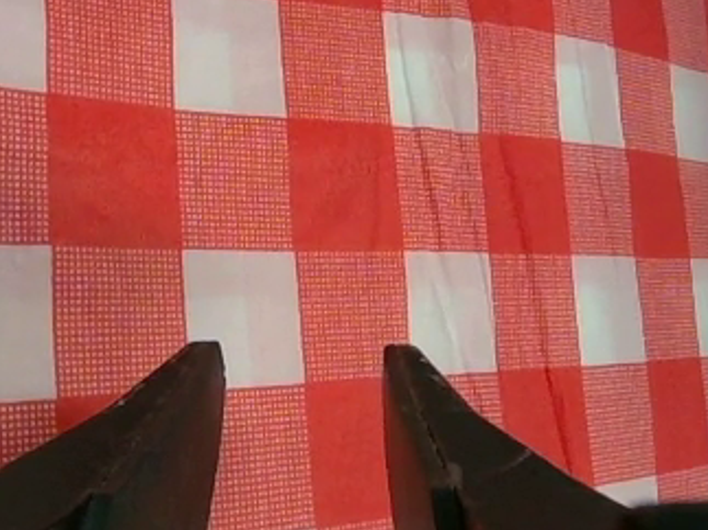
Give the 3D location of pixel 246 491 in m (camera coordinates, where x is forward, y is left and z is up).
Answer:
(0.189, 0.024, -0.050)

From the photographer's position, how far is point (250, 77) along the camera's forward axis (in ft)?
0.677

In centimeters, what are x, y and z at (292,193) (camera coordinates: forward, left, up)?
(20.7, 1.5, 1.7)

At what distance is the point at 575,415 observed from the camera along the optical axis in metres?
0.240

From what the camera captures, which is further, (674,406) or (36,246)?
(674,406)

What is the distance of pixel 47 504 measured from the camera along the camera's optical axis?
79mm

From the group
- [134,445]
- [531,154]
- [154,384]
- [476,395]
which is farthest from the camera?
[531,154]

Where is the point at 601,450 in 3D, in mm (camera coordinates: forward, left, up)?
(243, -70, -53)

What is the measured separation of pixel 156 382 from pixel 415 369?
0.125 feet

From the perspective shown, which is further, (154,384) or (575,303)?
(575,303)

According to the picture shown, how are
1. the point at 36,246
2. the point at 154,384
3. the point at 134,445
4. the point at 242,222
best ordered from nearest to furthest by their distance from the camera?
the point at 134,445 < the point at 154,384 < the point at 36,246 < the point at 242,222

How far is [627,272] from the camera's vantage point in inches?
10.19

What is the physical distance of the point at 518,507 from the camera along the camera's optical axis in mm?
79

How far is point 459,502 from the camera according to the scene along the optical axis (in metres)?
0.081

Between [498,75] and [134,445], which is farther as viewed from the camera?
[498,75]

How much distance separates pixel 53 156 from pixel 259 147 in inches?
1.89

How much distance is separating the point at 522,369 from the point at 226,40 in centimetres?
11.5

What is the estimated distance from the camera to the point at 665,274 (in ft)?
0.883

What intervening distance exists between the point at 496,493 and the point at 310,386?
12.1cm

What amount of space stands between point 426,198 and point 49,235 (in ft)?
0.315

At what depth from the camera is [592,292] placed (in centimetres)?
25.0

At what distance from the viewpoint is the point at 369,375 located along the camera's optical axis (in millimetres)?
209

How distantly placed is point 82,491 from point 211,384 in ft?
0.177
